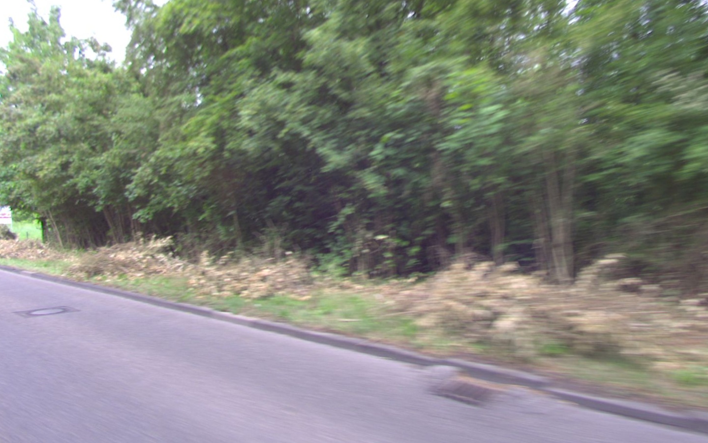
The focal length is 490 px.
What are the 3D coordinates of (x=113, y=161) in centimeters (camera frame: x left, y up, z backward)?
(762, 184, -1573)

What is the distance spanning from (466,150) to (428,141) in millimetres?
912

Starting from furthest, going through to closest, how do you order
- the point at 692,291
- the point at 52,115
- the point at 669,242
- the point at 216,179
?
the point at 52,115 > the point at 216,179 > the point at 669,242 > the point at 692,291

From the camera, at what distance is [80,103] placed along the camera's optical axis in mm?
15001

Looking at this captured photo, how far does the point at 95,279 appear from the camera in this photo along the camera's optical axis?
11.1m

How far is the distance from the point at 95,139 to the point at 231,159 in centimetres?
826

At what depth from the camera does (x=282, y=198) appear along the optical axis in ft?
34.6

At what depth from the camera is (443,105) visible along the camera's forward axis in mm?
8353

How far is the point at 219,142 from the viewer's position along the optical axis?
1019cm

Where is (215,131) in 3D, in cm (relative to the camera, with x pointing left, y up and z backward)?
(270, 171, -960)

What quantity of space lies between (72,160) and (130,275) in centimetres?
740

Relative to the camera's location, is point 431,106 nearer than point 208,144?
Yes

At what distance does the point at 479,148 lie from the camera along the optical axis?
7731 mm

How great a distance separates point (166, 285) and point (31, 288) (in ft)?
13.7

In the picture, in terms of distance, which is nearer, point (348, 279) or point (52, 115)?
point (348, 279)

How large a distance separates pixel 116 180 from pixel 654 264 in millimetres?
14478

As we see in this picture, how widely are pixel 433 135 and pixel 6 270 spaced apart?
14025 mm

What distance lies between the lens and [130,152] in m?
14.5

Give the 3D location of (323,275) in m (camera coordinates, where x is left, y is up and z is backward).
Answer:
(0.53, -0.93, -8.64)

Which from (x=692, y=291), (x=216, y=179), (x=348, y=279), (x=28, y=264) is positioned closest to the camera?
(x=692, y=291)

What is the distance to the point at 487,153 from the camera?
26.1 feet

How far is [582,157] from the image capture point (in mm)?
7705
